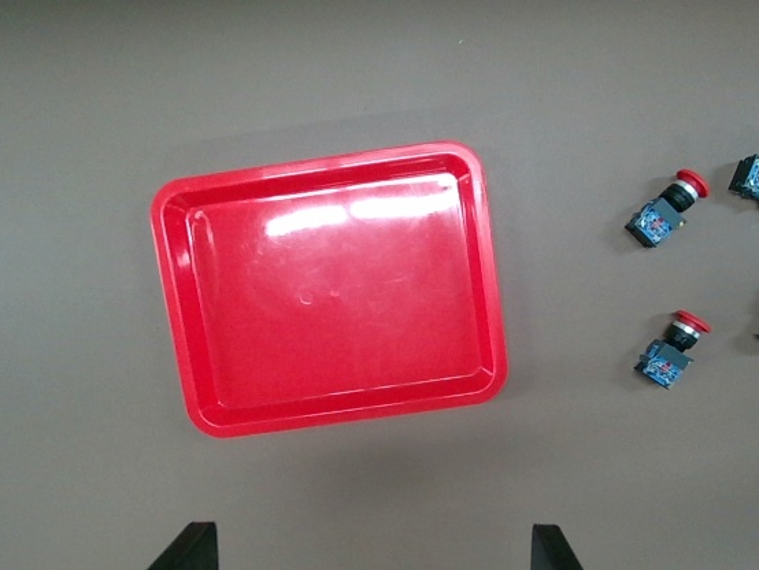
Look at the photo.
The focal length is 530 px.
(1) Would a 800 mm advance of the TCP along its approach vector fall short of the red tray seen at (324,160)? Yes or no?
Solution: No
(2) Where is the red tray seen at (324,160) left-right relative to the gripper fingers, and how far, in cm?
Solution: left: 7.3
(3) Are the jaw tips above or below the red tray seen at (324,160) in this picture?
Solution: Below
